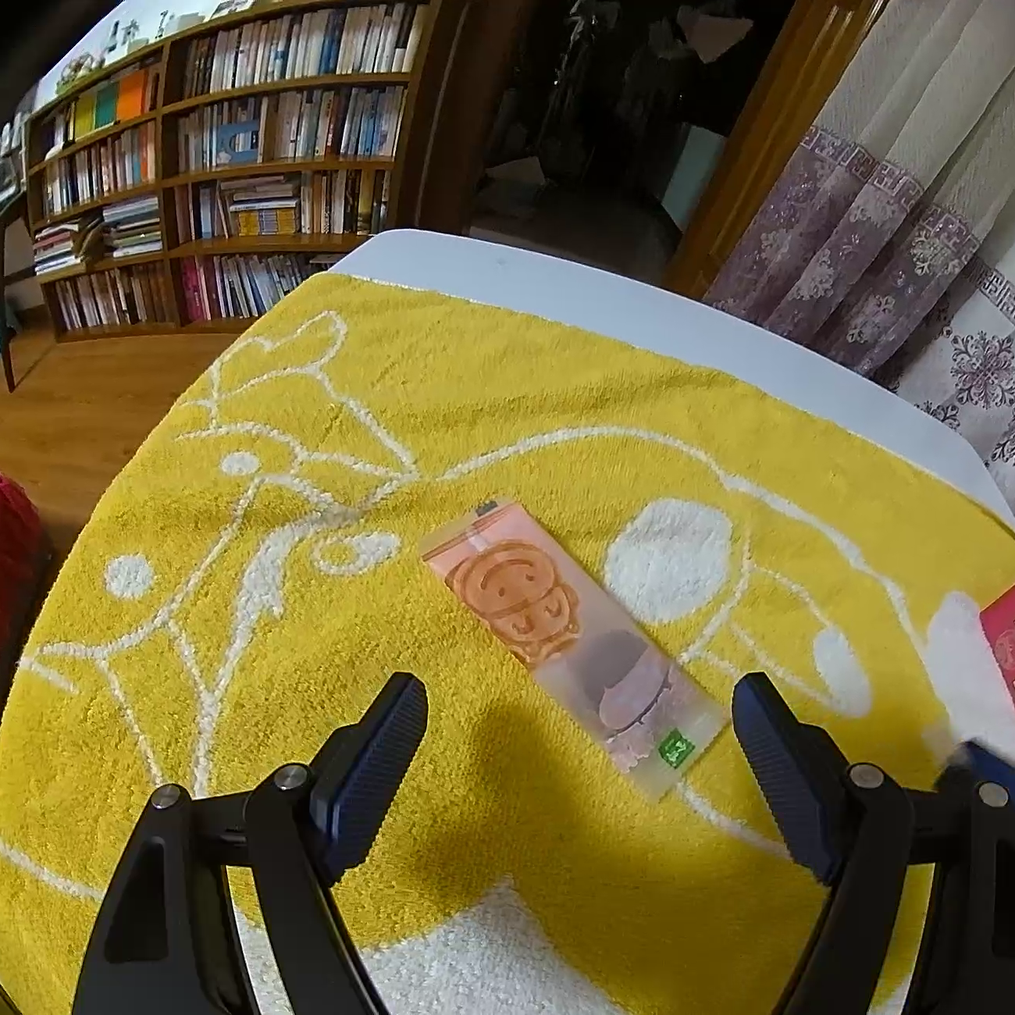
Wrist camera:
> How far should the jaws open to grab the long pink snack packet at 564,633?
roughly 40 millimeters
> How far away does the white table at 806,368 sit from the point where this was shot?
roughly 406 millimeters
> Give me the range from the camera to the long pink snack packet at 564,633.
roughly 151 millimeters
> At what distance from the camera does the yellow towel at 338,625 appear?
roughly 141 millimeters
> Please estimate how far the yellow towel at 338,625 lies from the long pink snack packet at 564,633.
roughly 74 millimeters
